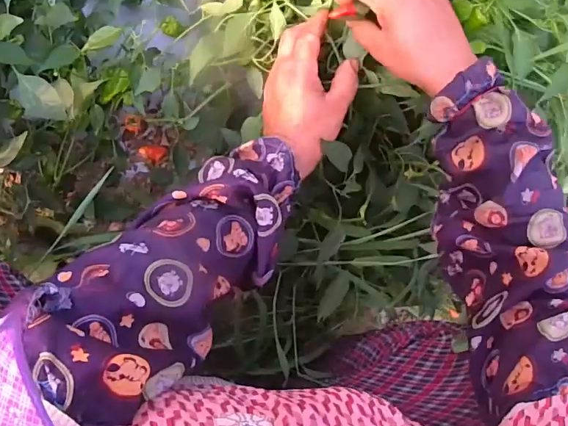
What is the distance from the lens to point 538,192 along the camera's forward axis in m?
0.326

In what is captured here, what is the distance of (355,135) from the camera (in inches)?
21.99

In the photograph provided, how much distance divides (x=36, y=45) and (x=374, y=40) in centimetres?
33.7

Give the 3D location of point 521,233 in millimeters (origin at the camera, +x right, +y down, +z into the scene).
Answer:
(194, 25, 332)

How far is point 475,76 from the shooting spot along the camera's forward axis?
12.84 inches

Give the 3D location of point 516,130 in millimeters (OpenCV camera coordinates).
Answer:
(192, -57, 328)

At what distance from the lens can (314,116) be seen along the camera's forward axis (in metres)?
0.390

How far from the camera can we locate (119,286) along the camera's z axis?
0.942 ft

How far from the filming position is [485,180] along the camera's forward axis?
0.344 m

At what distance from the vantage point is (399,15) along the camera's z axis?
333mm

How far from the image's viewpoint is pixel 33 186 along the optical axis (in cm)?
46.3

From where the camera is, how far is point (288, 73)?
0.385 m

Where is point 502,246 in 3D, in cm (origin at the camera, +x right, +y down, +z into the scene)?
(17.8, 3.4, 33.7)

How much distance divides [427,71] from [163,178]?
1.310 ft
